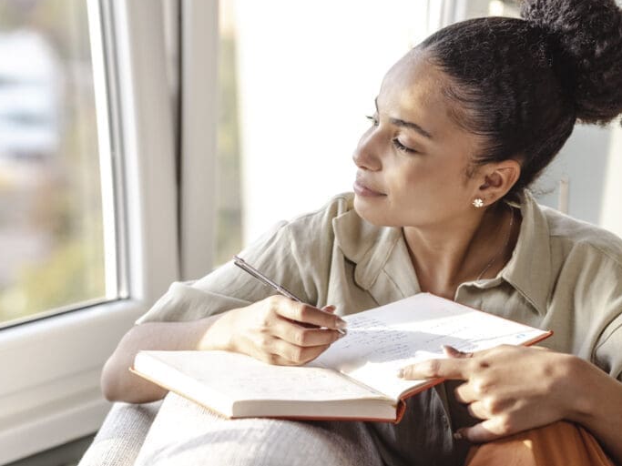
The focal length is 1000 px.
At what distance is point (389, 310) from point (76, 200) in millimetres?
828

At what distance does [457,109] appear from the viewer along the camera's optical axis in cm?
138

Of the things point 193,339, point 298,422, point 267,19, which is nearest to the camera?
point 298,422

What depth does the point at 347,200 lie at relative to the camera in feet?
4.95

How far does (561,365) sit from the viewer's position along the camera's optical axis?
1.10 meters

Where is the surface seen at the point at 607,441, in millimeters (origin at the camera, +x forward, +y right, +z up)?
(1097, 328, -231)

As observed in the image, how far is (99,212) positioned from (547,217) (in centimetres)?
88

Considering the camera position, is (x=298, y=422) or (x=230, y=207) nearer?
(x=298, y=422)

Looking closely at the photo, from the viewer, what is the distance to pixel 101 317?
1.88 meters

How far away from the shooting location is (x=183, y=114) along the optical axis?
195 centimetres

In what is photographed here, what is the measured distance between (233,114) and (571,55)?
0.89 m

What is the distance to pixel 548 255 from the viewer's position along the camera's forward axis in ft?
4.63

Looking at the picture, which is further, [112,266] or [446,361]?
[112,266]

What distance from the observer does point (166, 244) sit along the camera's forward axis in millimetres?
1982

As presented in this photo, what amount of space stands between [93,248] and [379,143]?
0.77m

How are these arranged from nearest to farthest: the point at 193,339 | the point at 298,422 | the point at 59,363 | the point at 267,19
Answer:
the point at 298,422, the point at 193,339, the point at 59,363, the point at 267,19

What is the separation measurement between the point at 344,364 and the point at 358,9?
1.36 metres

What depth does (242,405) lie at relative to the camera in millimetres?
1014

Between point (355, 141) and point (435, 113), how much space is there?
996 mm

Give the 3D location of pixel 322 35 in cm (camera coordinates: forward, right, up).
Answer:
(228, 3, 45)

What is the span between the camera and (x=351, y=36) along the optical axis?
2.33m

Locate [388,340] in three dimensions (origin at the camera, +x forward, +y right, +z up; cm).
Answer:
(118, 9, -13)
